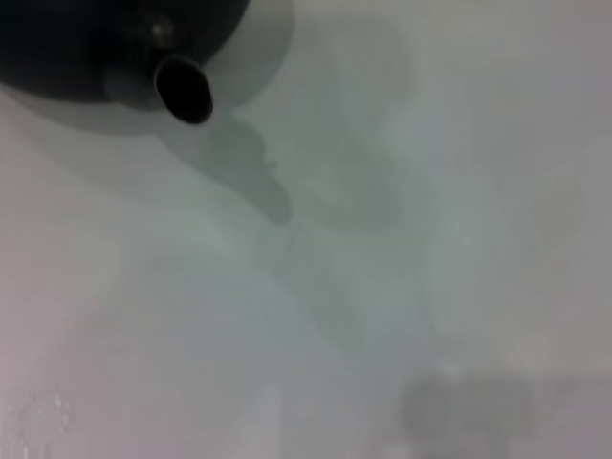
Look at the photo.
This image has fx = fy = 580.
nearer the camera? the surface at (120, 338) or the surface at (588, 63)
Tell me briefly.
That's the surface at (120, 338).
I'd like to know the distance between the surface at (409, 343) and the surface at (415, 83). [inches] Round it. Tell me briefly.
Best guess: 5 inches.
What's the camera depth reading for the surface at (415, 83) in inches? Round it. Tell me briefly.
About 11 inches.
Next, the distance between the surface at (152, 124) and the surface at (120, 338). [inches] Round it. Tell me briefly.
It's about 4 inches.
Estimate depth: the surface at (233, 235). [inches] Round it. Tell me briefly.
The camera is 9 inches from the surface at (233, 235).
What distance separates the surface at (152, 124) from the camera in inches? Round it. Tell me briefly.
Around 10 inches.
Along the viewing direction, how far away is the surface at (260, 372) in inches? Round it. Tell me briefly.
Maybe 9 inches.
